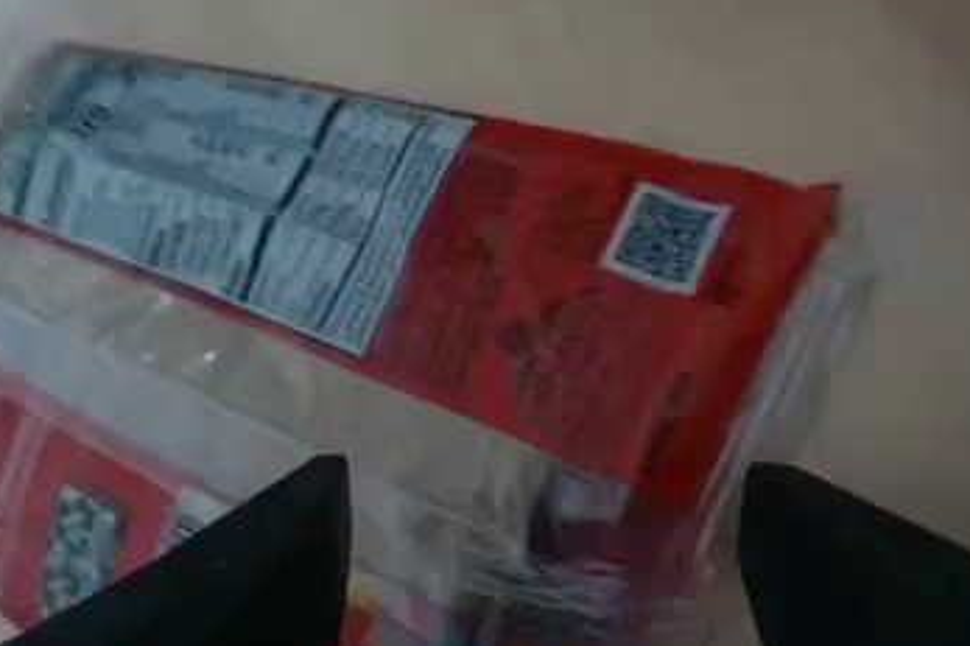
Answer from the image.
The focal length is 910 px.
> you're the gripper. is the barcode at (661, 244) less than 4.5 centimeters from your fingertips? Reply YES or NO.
YES
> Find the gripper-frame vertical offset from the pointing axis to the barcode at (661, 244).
3.0 centimeters up
